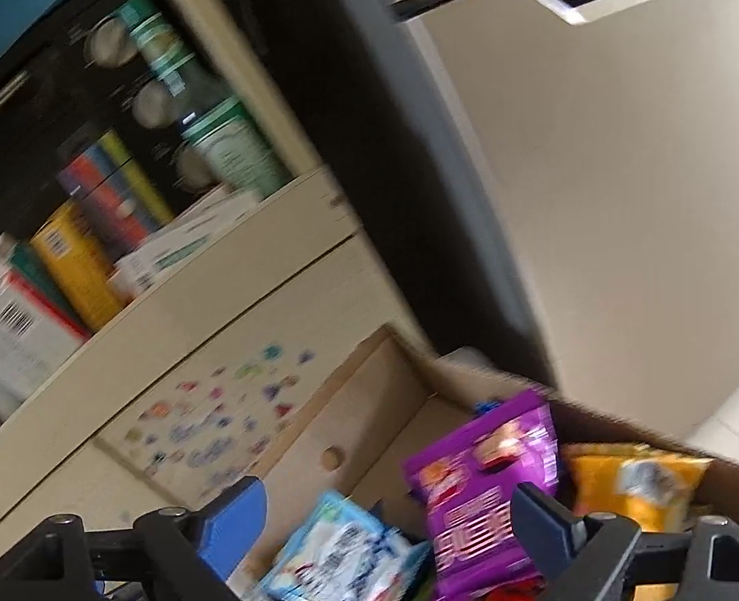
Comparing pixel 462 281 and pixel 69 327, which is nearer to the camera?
pixel 69 327

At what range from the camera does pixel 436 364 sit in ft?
1.140

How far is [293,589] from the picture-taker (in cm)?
23.4

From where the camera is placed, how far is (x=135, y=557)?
7.7 centimetres

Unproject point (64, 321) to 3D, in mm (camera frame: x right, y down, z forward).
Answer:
(-227, 8, 326)

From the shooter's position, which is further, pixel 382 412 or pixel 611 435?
pixel 382 412

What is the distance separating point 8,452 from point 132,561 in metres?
0.362

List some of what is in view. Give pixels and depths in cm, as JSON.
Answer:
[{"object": "light-blue snack bag", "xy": [343, 553], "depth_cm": 24.2}, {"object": "fridge", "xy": [641, 180], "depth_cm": 31.5}, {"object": "open cardboard box", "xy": [363, 397], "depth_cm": 35.5}, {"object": "purple snack bag", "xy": [485, 492], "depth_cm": 21.9}]

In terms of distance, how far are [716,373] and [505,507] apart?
16.33 inches

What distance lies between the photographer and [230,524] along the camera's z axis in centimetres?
10.4

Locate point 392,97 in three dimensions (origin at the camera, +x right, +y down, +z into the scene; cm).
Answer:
(1.6, -15.6, 36.3)

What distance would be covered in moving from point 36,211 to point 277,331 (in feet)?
0.757

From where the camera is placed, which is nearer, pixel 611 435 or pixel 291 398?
pixel 611 435

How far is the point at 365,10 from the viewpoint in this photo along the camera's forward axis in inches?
11.90

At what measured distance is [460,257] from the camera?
453 mm

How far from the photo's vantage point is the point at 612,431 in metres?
0.231

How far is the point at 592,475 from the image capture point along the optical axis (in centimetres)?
20.7

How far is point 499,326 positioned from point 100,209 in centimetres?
37.2
